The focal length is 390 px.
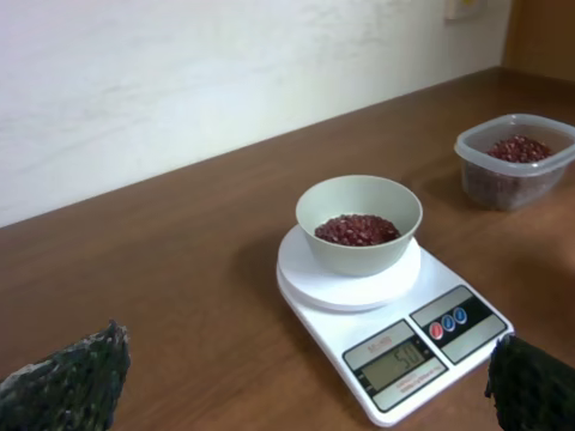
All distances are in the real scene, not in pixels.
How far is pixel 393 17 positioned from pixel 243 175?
0.44 metres

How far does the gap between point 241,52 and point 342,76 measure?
21.3 centimetres

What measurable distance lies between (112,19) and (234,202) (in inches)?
11.35

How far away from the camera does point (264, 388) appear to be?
325 millimetres

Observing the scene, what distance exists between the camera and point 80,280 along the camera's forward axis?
0.46m

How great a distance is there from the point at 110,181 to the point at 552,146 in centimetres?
64.8

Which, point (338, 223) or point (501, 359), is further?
point (338, 223)

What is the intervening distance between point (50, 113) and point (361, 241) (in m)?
0.45

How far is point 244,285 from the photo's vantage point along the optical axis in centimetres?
42.6

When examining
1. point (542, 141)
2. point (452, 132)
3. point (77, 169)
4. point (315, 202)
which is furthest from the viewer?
point (452, 132)

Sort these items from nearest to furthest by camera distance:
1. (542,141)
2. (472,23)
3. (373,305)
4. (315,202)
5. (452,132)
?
1. (373,305)
2. (315,202)
3. (542,141)
4. (452,132)
5. (472,23)

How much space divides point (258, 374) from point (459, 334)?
177 millimetres

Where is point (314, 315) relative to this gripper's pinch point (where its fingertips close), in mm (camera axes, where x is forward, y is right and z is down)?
(254, 19, 56)

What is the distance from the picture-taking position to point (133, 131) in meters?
0.60

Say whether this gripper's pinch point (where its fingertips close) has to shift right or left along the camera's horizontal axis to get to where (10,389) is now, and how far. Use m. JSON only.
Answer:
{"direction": "left", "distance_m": 0.051}

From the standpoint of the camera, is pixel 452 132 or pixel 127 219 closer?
pixel 127 219

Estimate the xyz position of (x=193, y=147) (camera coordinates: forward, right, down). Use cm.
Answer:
(66.1, -15.5, -11.3)

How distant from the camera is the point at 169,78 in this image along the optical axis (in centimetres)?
59.4

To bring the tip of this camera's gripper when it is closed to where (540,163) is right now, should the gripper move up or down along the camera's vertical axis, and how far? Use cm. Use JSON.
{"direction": "up", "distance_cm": 9.4}

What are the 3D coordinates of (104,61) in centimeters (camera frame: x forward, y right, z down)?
(54.4, -24.7, -20.9)

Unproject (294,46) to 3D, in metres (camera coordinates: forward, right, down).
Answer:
(0.670, 0.012, -0.292)

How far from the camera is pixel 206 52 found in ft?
1.98

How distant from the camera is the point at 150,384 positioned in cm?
34.0

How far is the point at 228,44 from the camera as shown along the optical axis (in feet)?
2.02

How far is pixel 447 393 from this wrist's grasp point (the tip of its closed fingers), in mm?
263

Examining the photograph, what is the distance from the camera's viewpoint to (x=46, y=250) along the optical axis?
0.52m
